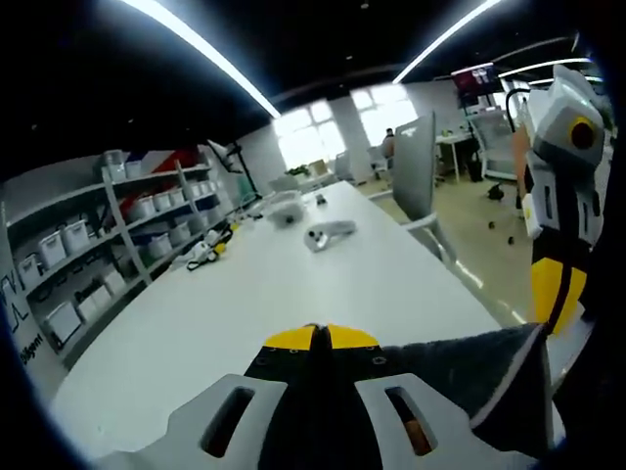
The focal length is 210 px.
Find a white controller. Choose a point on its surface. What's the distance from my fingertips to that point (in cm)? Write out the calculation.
Where the fingertips would meet: at (312, 314), depth: about 12.4 cm
White controller: at (318, 235), depth: about 49.1 cm
Forward = object depth - fingertip depth = 49.1 - 12.4 = 36.7 cm
Right of the fingertips: about 0.7 cm
Down from the fingertips: about -4.8 cm
Straight-line distance = sqrt(forward^2 + right^2 + down^2) = sqrt(36.7^2 + 0.7^2 + (-4.8)^2) = 37.0 cm
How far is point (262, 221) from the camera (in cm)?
117.2
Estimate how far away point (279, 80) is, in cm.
345.4
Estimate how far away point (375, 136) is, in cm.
509.6
